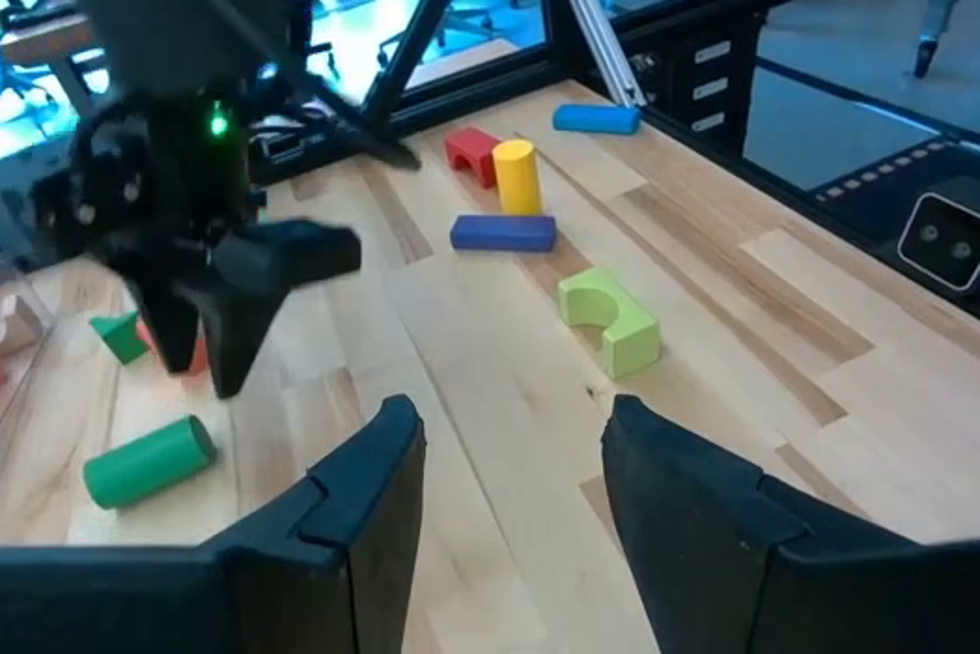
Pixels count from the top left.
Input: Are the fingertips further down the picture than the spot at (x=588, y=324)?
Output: yes
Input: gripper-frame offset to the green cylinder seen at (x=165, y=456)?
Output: 16.8 cm to the left / 12.3 cm down / 18.4 cm forward
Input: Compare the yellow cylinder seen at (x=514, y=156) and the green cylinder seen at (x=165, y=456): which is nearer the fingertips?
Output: green cylinder
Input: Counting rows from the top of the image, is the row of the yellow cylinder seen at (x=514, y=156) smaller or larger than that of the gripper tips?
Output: smaller
